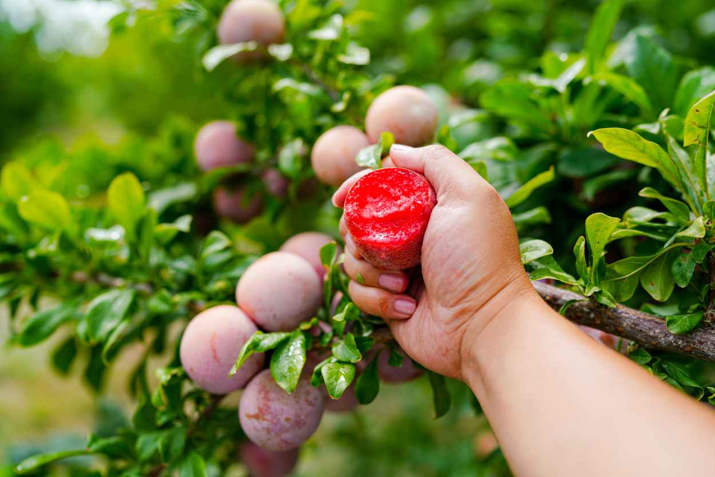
Question: What depth does the camera see the green leaf located at 638,151 at?
Options: 221 mm | 373 mm
Answer: 373 mm

